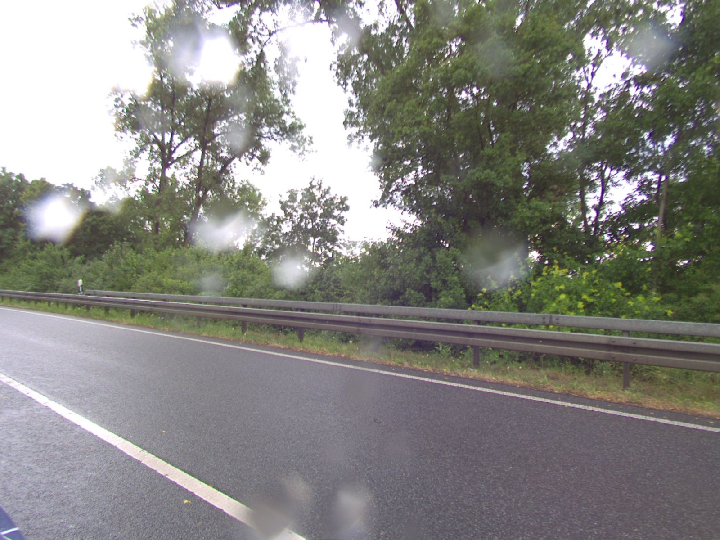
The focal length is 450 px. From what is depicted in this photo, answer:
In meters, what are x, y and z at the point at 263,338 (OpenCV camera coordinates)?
(-2.22, 1.55, 10.25)

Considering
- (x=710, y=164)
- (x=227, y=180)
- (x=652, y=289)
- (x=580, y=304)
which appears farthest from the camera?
(x=227, y=180)

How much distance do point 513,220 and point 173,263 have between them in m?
13.7

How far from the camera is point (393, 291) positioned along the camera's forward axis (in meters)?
10.7

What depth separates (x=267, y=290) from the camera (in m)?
12.7

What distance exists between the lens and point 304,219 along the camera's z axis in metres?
46.8

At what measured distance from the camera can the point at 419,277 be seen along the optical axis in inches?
381

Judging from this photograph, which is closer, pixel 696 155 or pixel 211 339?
pixel 696 155

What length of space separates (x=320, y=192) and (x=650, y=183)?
35.0m

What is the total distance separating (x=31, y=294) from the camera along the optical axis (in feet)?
74.7

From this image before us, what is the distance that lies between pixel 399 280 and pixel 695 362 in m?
5.91

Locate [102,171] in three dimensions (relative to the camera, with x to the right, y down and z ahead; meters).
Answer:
(-21.06, -7.87, 35.37)

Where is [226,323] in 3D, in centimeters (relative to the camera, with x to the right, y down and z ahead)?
(-400, 155, 1316)

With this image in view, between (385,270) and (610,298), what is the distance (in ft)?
17.5

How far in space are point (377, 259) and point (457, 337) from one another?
17.4ft

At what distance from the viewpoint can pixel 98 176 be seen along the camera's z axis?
31.8m

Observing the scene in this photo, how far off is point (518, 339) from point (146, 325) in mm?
10779

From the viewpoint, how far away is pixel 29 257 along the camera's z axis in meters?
27.7

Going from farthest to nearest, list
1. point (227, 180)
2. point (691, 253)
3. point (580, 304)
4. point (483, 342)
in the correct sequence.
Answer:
1. point (227, 180)
2. point (691, 253)
3. point (580, 304)
4. point (483, 342)

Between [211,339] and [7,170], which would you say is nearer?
[211,339]

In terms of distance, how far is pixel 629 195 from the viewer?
39.5 ft

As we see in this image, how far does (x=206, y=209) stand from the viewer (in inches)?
1623

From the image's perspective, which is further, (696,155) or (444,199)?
(444,199)
